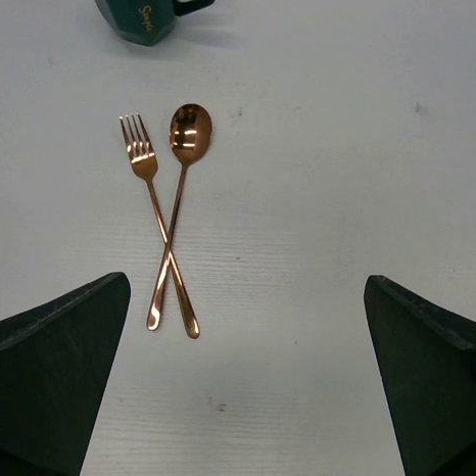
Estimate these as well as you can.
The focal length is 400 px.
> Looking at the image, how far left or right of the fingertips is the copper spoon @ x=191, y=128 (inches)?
Something like 2.3 inches left.
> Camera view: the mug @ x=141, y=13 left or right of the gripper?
I'm going with left.
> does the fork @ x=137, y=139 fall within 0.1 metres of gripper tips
No
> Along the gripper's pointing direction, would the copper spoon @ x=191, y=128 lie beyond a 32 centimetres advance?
No
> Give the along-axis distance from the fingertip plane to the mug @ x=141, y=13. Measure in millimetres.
285 millimetres more.
